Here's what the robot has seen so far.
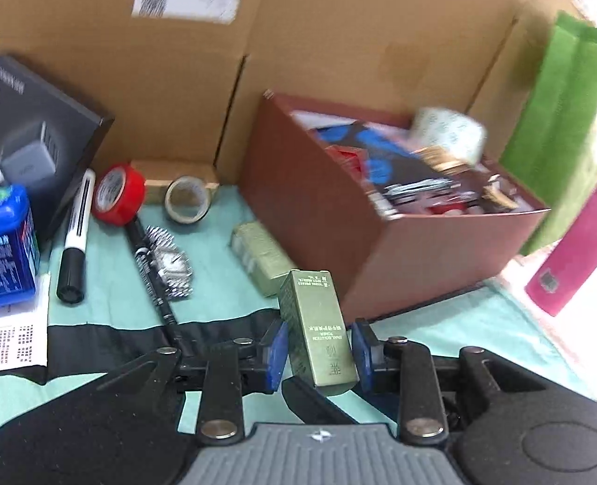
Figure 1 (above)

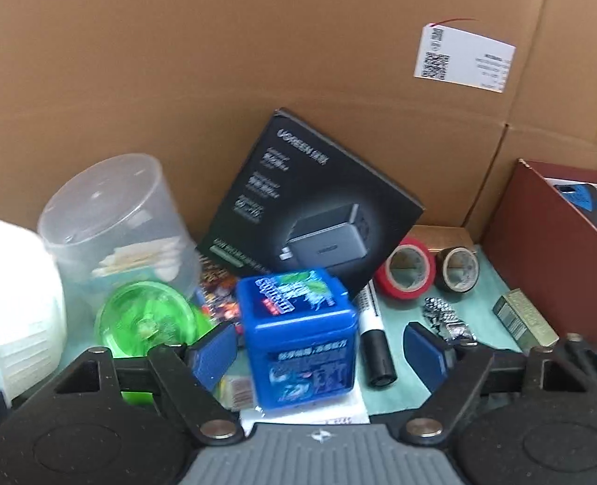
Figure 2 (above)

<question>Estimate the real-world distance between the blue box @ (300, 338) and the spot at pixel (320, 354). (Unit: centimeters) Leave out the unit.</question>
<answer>1.4</answer>
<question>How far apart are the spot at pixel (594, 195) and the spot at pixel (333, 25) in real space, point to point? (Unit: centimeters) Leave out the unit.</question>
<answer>27.4</answer>
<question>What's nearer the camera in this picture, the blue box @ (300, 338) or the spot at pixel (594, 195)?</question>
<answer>blue box @ (300, 338)</answer>
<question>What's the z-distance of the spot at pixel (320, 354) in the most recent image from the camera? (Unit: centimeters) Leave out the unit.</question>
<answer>15.5</answer>
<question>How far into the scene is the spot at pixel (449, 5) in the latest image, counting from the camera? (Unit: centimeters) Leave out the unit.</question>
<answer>16.6</answer>
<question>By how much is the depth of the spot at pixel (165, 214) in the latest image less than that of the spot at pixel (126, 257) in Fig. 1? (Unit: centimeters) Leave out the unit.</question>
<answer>4.3</answer>
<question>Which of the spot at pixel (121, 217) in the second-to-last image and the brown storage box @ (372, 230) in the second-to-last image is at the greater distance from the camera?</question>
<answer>spot at pixel (121, 217) in the second-to-last image</answer>
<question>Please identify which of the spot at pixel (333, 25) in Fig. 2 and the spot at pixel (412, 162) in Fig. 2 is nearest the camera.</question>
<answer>spot at pixel (333, 25) in Fig. 2</answer>
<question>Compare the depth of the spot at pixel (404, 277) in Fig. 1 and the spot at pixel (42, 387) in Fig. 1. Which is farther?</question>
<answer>spot at pixel (404, 277) in Fig. 1</answer>
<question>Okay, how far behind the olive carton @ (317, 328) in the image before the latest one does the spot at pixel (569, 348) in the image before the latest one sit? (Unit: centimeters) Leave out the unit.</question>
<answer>15.9</answer>
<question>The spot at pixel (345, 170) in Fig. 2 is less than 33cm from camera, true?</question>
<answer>Yes.</answer>
